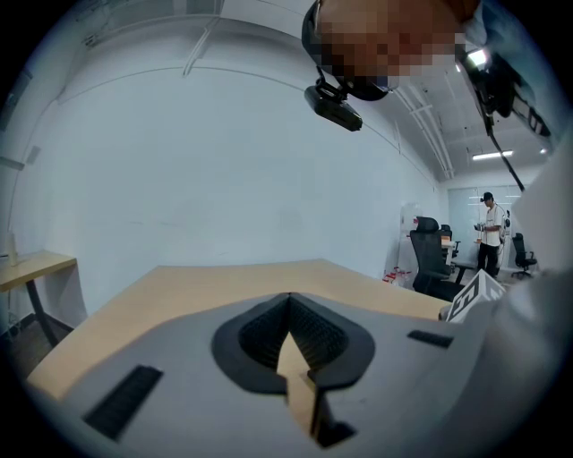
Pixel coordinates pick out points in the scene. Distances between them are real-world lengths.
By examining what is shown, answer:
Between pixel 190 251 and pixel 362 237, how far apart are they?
121.9 cm

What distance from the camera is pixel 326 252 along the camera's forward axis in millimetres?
914

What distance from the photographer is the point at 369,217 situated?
42.62 inches

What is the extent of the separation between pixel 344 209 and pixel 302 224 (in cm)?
37.2

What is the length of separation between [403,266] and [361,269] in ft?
1.957

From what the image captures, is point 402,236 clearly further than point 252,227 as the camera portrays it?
Yes

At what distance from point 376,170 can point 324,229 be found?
2.760 feet

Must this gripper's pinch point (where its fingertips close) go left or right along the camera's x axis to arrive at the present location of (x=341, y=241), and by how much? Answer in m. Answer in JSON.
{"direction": "right", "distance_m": 0.396}

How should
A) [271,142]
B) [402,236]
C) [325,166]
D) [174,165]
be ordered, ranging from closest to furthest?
[174,165] → [271,142] → [325,166] → [402,236]

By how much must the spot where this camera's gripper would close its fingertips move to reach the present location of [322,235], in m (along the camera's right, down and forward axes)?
(0.229, 0.003, 0.778)

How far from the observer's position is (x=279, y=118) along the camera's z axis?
69.9 centimetres

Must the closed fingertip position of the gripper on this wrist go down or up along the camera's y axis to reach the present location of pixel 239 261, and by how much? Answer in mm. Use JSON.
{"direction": "down", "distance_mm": 129}

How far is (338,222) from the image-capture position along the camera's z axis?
3.080 ft

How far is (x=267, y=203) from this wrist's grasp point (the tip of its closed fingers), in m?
0.652

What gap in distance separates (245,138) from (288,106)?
0.391 metres

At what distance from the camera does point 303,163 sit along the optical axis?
788 millimetres

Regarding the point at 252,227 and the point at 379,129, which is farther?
the point at 379,129

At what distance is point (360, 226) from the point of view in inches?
41.04

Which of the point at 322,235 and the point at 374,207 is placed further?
the point at 374,207

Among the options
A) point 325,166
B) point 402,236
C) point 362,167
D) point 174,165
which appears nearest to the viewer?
point 174,165

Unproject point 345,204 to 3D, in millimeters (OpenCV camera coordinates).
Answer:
(428, -171, 951)

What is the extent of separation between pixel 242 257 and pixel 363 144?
1.324 m

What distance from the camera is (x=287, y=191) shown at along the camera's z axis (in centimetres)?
76.5

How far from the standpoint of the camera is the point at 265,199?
28.28 inches

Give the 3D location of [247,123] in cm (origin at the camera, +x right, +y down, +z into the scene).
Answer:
(-22.3, -58.0, 63.2)

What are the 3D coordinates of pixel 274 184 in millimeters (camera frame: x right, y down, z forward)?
(-72, -238, 730)

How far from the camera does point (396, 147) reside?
128.1 centimetres
